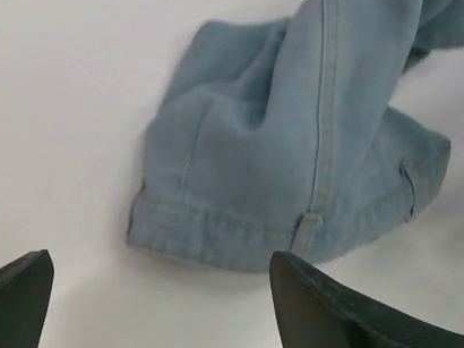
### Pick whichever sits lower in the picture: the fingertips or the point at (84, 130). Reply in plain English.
In the picture, the fingertips appear lower than the point at (84, 130).

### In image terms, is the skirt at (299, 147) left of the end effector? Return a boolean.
False

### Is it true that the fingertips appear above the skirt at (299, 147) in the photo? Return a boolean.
False.

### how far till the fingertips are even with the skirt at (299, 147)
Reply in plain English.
Roughly 15.1 centimetres ahead of the tips.

